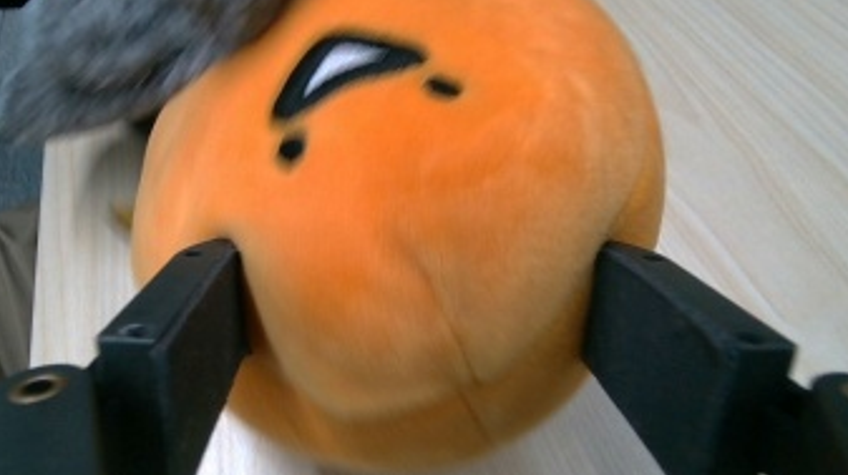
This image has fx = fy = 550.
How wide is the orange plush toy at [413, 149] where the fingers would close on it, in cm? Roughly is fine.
About 8 centimeters.

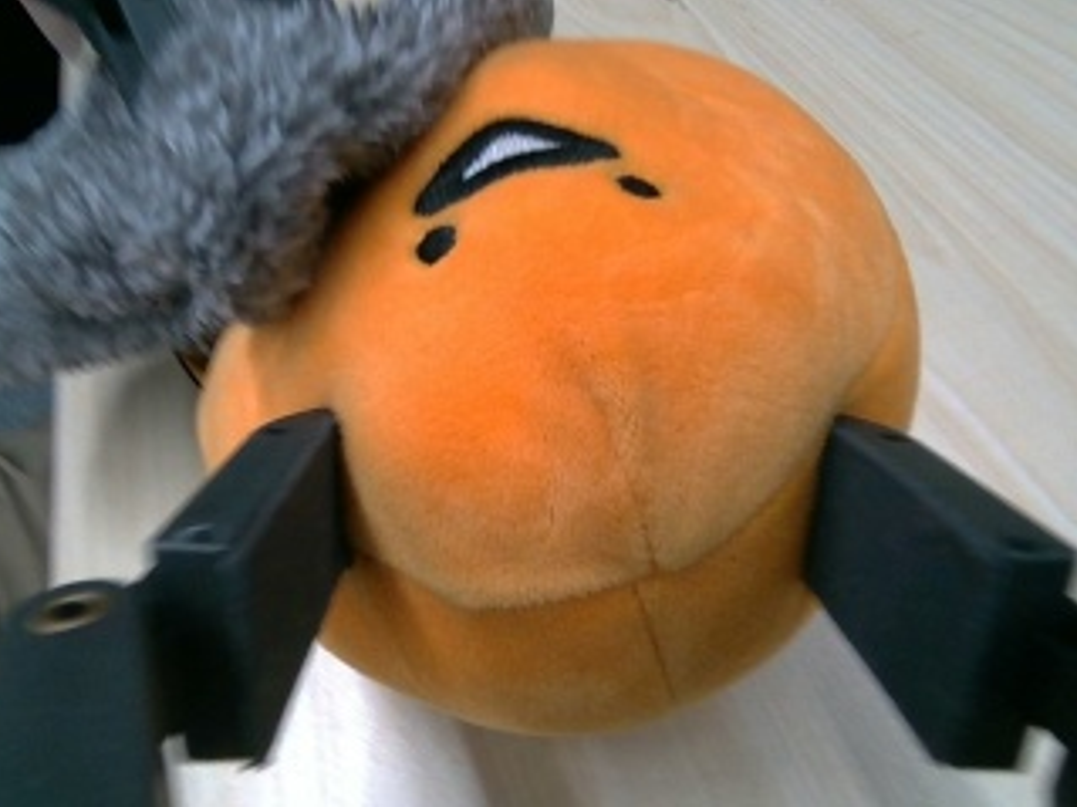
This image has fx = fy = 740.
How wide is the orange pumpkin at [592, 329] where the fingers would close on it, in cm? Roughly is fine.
About 10 centimeters.

